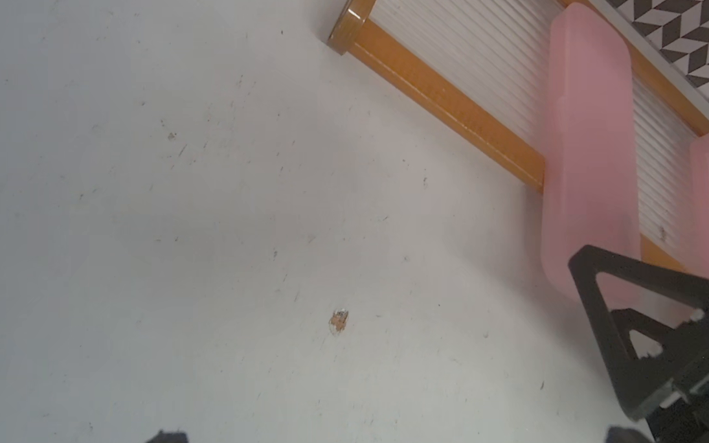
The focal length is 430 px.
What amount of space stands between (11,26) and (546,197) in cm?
31.1

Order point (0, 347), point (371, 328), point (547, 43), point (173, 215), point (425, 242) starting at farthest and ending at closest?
point (547, 43), point (425, 242), point (371, 328), point (173, 215), point (0, 347)

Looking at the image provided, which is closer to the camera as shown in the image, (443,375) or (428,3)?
(443,375)

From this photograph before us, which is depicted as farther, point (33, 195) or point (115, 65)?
point (115, 65)

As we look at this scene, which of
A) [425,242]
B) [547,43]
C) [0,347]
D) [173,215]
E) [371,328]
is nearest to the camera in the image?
[0,347]

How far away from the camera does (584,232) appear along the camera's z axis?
0.287 metres

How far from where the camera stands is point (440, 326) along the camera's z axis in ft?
0.862

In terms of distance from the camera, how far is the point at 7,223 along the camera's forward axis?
0.183 m

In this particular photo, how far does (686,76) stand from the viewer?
1.665 feet

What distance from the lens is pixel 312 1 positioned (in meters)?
0.267

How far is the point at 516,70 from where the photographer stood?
0.318 metres

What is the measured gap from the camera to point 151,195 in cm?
20.8

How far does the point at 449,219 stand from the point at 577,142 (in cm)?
11.6

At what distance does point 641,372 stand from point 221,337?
0.185m

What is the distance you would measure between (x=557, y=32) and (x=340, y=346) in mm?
297

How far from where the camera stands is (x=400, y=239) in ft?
0.861

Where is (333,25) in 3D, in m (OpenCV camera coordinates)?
(-0.011, -0.108, 0.250)

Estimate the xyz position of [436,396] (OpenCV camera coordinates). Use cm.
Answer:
(4.7, 9.2, 25.1)

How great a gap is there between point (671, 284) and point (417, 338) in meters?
0.128

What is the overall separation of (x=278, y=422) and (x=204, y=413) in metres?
0.034

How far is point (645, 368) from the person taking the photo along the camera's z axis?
7.36 inches

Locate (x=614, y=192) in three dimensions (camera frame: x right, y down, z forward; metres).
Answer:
(0.193, -0.021, 0.314)

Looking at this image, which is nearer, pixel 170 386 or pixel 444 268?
pixel 170 386
